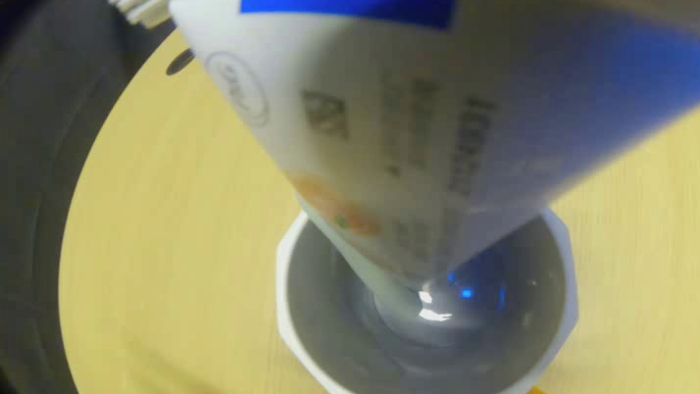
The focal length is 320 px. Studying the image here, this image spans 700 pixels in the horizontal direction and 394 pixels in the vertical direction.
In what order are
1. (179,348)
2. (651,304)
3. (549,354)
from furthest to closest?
(179,348) > (651,304) > (549,354)

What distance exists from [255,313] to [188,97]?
0.775ft

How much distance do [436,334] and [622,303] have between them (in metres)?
0.110

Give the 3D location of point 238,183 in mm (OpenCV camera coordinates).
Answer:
(-78, -12, 212)

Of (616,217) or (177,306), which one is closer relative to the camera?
(616,217)

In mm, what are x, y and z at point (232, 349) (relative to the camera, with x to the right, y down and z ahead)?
(-84, 107, 176)

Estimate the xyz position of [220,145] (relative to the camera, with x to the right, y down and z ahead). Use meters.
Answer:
(-0.103, -0.046, 0.230)

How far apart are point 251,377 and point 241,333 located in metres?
0.034

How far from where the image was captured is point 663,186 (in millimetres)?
126

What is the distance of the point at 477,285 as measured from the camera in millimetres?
128

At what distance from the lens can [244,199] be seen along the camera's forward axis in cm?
20.6

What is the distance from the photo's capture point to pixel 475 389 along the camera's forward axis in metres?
0.073

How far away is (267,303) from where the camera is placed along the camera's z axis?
0.178 metres

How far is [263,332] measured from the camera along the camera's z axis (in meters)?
0.173

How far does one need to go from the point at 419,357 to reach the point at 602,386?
4.55 inches

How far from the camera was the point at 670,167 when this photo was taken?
12.8 centimetres

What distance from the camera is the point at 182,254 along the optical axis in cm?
20.9

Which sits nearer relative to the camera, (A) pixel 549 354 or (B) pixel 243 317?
(A) pixel 549 354

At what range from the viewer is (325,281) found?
10.6 cm

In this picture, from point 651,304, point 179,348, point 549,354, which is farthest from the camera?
point 179,348

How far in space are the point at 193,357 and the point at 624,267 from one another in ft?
0.954

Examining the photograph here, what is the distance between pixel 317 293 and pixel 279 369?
0.359 feet

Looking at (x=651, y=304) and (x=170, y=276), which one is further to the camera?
(x=170, y=276)
